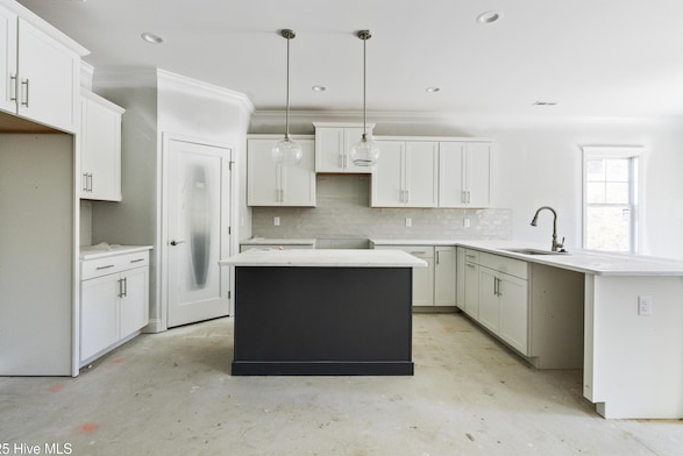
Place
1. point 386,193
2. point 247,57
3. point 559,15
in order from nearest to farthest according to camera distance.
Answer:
point 559,15
point 247,57
point 386,193

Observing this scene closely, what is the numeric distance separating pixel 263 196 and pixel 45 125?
2.58 meters

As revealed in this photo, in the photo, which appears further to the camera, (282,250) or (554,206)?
(554,206)

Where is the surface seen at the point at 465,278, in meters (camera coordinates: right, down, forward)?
(1.49, 0.61, 4.17)

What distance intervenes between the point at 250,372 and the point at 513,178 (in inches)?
178

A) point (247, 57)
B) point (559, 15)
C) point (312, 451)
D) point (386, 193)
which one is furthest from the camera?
point (386, 193)

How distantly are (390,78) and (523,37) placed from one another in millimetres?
1331

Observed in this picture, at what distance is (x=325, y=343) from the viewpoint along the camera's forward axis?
2685mm

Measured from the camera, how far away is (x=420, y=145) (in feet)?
15.6

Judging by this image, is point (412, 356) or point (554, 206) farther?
point (554, 206)

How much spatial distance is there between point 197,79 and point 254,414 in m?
3.38

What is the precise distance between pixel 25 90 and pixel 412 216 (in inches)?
169

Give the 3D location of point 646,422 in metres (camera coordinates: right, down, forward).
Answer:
(1.81, 1.16, 2.09)

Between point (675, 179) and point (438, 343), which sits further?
point (675, 179)

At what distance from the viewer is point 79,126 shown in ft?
8.51

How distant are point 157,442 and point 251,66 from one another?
321 cm

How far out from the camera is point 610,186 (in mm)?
5251

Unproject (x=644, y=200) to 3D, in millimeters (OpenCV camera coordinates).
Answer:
(4484, -408, 5151)

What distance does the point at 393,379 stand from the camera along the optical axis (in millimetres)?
2618

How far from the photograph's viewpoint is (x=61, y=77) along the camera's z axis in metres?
2.42

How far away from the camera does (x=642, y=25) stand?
2.67 m

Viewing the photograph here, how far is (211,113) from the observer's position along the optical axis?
398 cm

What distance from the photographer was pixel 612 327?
2102 millimetres
